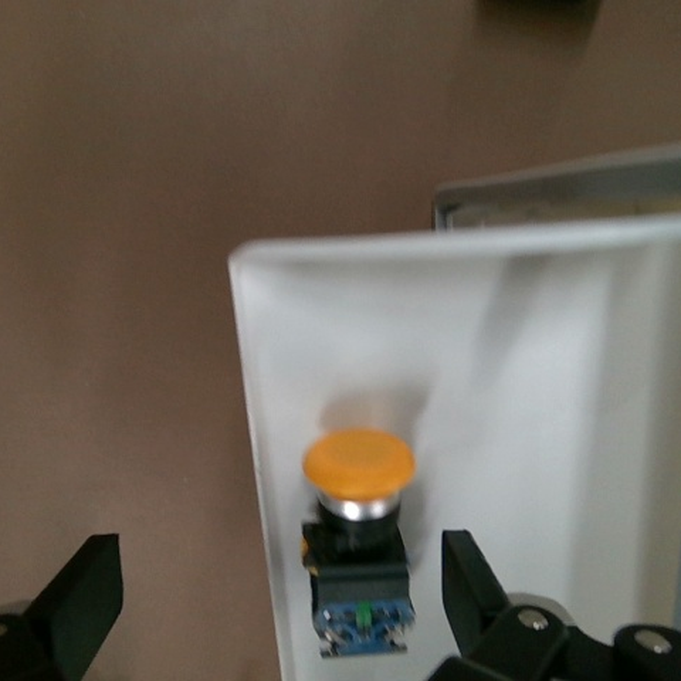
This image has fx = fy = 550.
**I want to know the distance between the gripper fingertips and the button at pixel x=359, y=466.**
roughly 0.036 m

